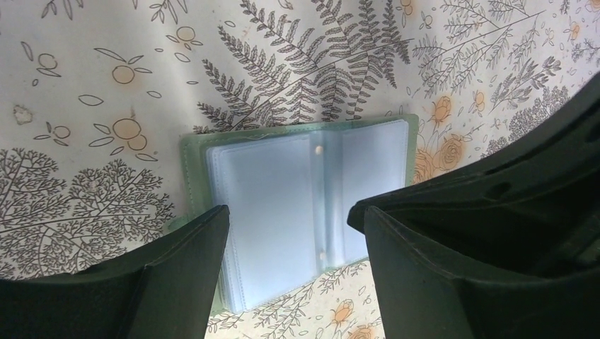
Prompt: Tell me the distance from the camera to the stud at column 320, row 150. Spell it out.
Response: Eighteen centimetres

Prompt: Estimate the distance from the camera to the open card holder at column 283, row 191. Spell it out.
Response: Seventeen centimetres

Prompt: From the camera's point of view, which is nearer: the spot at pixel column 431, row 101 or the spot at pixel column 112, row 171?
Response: The spot at pixel column 112, row 171

